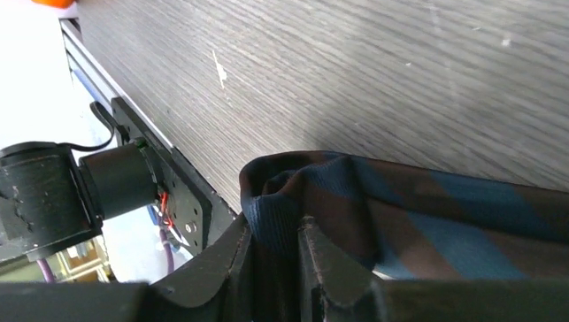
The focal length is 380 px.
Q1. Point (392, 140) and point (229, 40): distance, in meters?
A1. Approx. 0.119 m.

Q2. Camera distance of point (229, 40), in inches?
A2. Approx. 8.7 in.

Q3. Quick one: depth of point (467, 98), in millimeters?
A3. Approx. 123 mm.

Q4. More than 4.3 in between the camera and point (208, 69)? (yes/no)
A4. Yes.

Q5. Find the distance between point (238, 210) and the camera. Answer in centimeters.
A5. Approx. 27.8 cm.

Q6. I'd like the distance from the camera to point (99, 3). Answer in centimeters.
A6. Approx. 38.5 cm.

